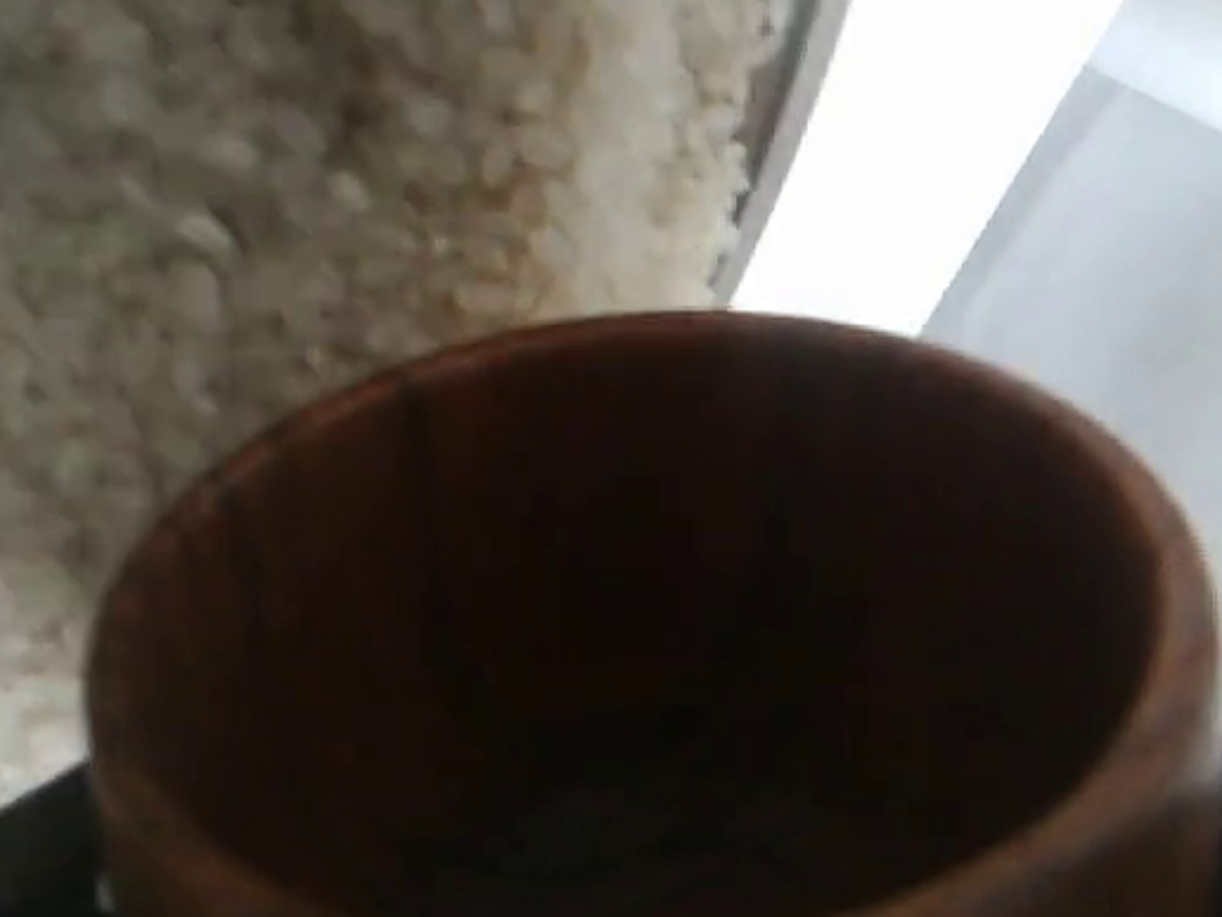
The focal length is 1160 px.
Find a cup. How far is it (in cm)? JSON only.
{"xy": [673, 697], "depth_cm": 12.1}
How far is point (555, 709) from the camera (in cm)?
11.8
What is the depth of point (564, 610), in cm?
11.5
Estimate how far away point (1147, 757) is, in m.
0.068
